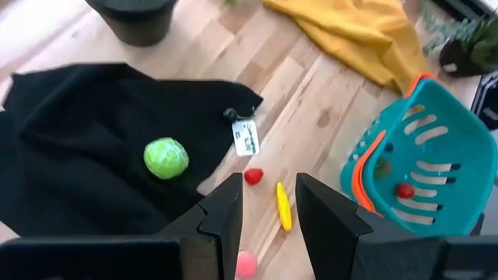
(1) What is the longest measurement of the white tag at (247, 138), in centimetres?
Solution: 5.3 cm
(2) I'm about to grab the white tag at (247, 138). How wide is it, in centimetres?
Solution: 3.5 cm
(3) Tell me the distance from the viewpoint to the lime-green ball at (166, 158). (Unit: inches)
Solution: 11.6 in
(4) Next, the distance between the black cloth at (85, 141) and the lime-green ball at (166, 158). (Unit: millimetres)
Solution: 91 mm
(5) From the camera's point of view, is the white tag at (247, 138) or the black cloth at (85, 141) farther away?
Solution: the white tag
